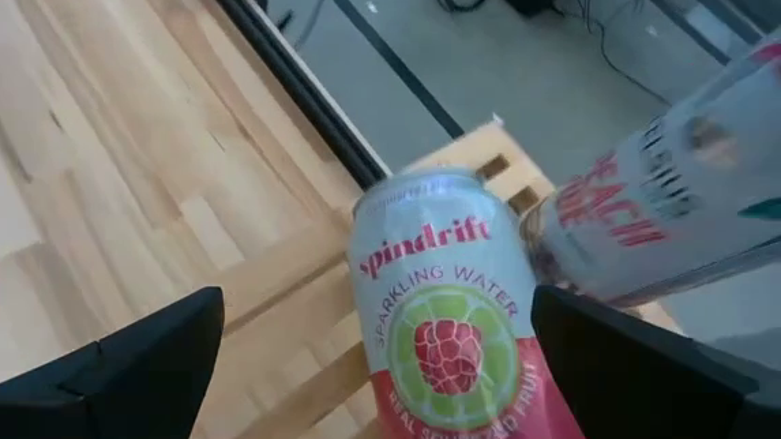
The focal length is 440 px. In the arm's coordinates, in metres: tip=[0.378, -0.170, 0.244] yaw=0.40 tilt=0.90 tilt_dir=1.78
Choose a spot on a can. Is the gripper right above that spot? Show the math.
Can: pixel (659, 224)
Where the gripper would land: (319, 367)
Error right in the image ~ 0.093 m
Error up in the image ~ 0.033 m
Image right, in the arm's axes = (cos(yaw), sin(yaw)) = (cos(0.40), sin(0.40)) = (0.921, 0.389)
Image up, in the arm's axes = (-sin(yaw), cos(yaw)) = (-0.389, 0.921)
Move = error right * image right + error up * image up = 0.093 * (0.921, 0.389) + 0.033 * (-0.389, 0.921) = (0.073, 0.067) m
Target = tip + move = (0.378, -0.170) + (0.073, 0.067) = (0.451, -0.103) m
Length of the move = sqrt(0.073**2 + 0.067**2) = 0.099 m
Lined up (within 0.02 m)? 0.099 >= 0.02, so no
